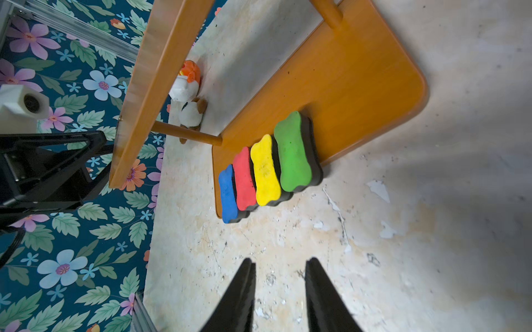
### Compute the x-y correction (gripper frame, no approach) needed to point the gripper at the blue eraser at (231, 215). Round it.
left: 0.05 m, down: 0.07 m

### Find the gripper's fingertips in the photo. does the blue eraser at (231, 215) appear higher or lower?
higher

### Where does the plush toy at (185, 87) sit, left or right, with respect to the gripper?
left

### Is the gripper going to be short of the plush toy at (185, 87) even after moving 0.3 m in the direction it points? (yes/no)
yes

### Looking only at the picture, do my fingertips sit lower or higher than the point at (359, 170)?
lower

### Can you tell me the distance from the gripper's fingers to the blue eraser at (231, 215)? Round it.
approx. 0.15 m

